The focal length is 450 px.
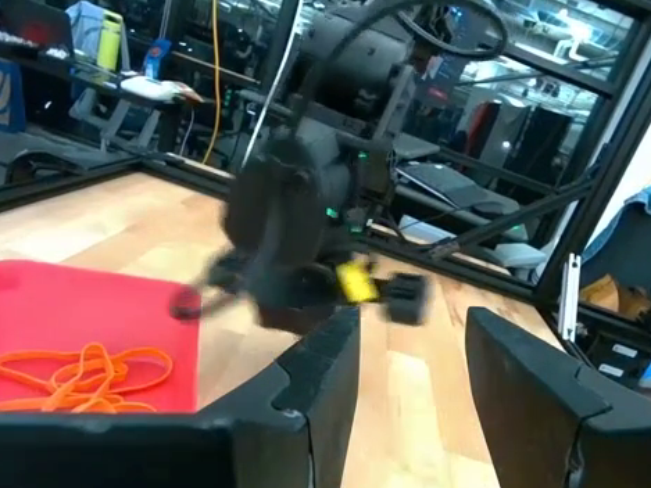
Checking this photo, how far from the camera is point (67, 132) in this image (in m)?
2.947

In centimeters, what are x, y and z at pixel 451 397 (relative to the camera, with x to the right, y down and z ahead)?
(12.4, 15.0, 42.4)

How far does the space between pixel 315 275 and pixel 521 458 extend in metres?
0.230

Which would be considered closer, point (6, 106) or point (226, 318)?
point (226, 318)

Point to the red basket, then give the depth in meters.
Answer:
(9,308), 0.310 meters

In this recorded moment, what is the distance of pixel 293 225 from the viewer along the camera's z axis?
25.1cm

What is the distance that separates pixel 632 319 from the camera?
79.1 cm

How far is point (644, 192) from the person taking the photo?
1.154 meters

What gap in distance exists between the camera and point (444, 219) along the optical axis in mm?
1044

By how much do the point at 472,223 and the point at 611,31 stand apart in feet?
10.253

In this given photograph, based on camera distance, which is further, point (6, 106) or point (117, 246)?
point (6, 106)

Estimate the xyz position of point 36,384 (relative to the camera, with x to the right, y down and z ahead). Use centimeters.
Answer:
(-18.1, 8.9, 30.0)

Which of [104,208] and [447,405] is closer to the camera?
[447,405]

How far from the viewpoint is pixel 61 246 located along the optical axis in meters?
0.472

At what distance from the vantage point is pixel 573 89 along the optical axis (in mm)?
3389

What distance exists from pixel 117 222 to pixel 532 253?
3.161ft

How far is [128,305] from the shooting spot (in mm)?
340

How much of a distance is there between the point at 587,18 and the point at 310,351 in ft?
13.034
